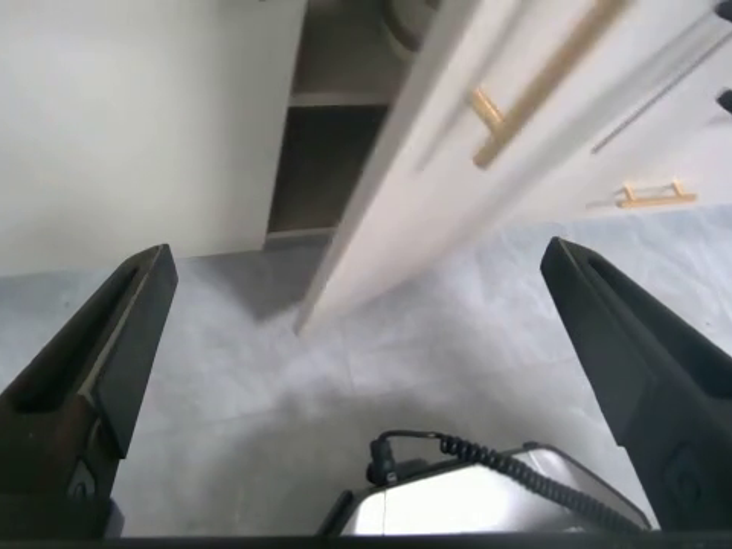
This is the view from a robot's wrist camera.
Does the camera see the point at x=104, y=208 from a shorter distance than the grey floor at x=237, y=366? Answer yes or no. yes
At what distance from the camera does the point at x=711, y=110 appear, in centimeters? 60.2
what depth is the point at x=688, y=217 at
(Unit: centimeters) 108.4
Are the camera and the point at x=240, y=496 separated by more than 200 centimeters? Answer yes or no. no
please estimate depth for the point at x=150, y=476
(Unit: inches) 25.7
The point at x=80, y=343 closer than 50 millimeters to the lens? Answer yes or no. no
